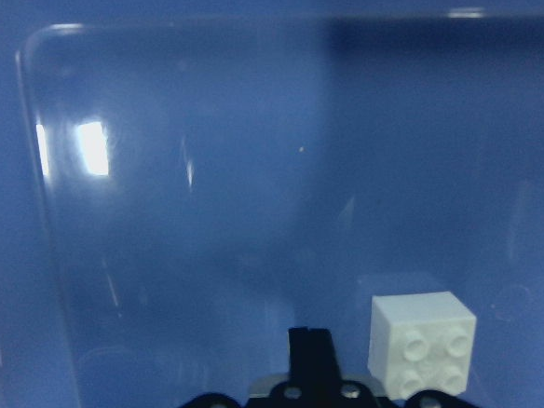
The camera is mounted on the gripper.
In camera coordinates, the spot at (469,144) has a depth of 16 centimetres.
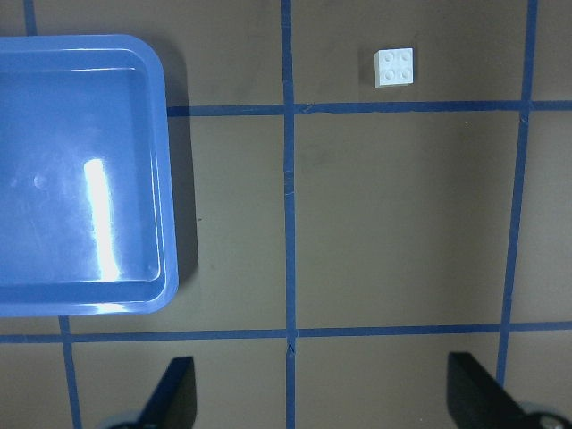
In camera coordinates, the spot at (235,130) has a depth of 42 centimetres.
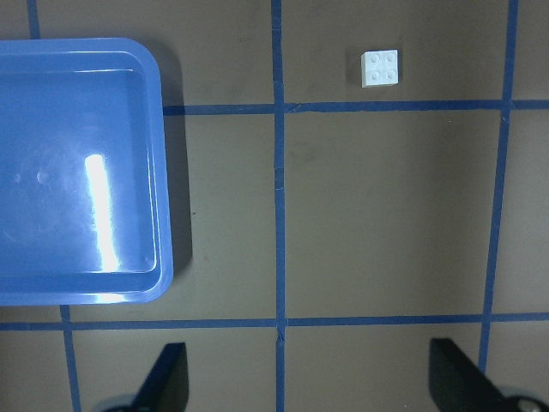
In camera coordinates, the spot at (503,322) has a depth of 46 centimetres.
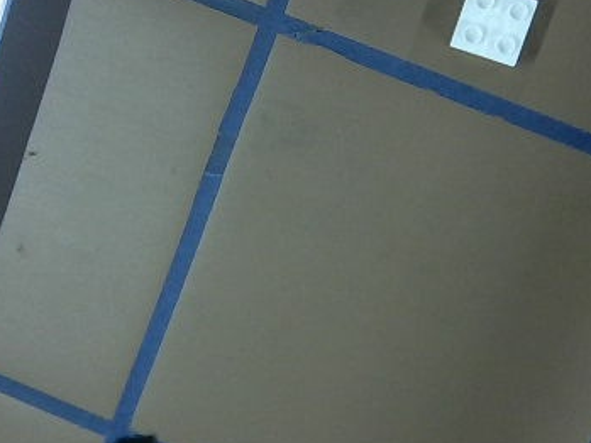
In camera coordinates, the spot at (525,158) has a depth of 38 centimetres.
